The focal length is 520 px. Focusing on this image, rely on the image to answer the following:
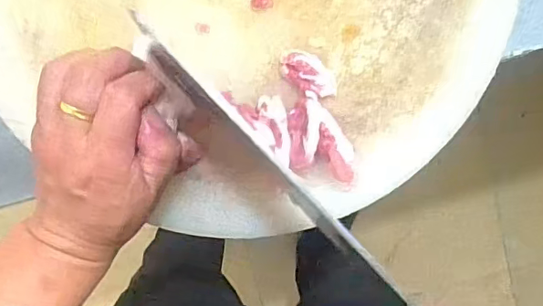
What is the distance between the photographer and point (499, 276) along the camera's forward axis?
1.240 meters

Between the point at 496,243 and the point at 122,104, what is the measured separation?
1.150 m

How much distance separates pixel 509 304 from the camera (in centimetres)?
124.0

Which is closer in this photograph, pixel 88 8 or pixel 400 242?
pixel 88 8

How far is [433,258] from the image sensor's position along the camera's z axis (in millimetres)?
1244

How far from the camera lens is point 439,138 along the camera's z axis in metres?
0.357

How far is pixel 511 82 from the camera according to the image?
1.143 meters

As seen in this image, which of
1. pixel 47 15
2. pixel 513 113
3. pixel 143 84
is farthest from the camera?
pixel 513 113

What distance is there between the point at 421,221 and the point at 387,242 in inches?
3.66

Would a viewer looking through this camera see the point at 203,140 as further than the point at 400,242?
No

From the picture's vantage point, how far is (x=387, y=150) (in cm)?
35.7

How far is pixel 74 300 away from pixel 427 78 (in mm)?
265

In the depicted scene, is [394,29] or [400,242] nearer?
[394,29]

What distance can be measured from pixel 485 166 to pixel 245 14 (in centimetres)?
99.5

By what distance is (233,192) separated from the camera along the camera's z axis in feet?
1.179

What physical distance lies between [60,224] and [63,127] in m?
0.061

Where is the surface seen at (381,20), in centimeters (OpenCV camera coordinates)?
(7.3, -8.7, 34.5)

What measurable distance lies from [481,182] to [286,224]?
3.196 ft

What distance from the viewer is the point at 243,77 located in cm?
34.8

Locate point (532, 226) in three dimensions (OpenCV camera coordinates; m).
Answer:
(0.604, 0.169, 1.209)

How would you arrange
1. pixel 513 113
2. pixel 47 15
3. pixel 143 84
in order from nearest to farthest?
1. pixel 143 84
2. pixel 47 15
3. pixel 513 113

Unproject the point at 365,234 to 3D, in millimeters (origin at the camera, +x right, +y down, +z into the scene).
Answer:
(221, 191, 1225)

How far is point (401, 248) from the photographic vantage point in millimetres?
1237
